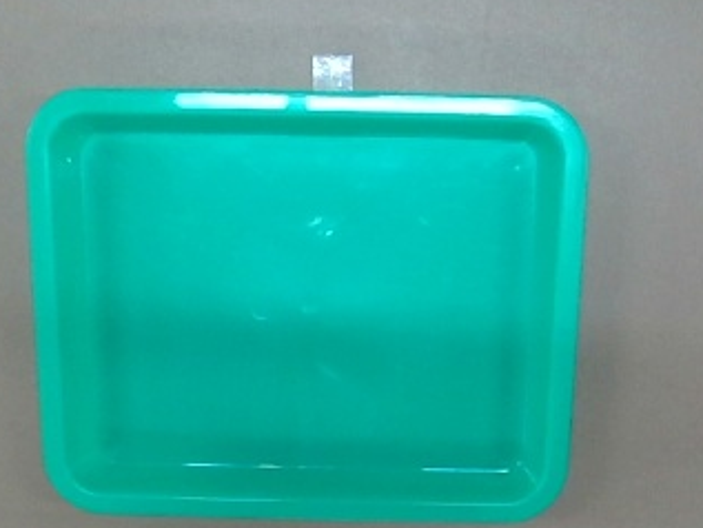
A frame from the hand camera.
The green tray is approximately 0.331 metres in width.
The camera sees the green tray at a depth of 0.527 metres.
